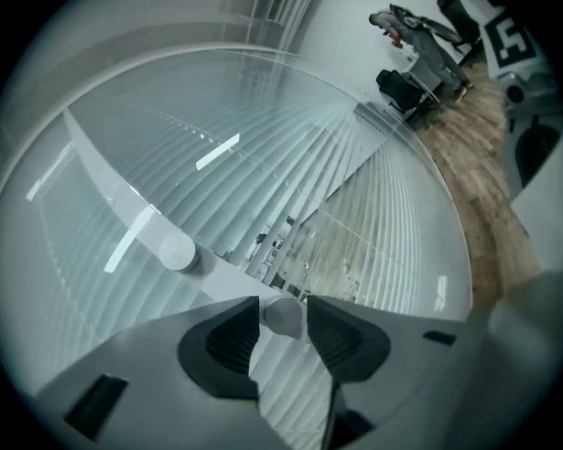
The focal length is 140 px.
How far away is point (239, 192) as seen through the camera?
199 millimetres

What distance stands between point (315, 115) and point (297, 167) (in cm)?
28.1

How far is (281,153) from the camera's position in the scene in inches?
10.29

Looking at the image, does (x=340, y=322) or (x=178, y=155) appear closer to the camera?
(x=340, y=322)

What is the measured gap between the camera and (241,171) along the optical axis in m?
0.21

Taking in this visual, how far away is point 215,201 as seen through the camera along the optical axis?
0.18m

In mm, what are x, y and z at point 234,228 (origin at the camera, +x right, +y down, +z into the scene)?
(-62, 4, 178)

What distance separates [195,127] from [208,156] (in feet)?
0.33

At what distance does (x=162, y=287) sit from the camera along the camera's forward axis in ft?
0.39

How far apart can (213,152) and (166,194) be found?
0.11 metres

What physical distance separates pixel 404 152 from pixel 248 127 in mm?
770

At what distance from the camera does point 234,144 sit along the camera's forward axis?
23.3 cm

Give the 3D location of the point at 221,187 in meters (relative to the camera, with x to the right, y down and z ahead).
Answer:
(-0.088, -0.057, 0.193)

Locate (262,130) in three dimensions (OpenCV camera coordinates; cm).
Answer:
(-4.3, -21.2, 27.3)

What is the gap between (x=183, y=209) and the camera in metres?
0.16

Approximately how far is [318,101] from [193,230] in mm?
635

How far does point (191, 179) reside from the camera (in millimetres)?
180

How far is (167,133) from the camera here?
0.20m

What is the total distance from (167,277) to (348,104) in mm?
937
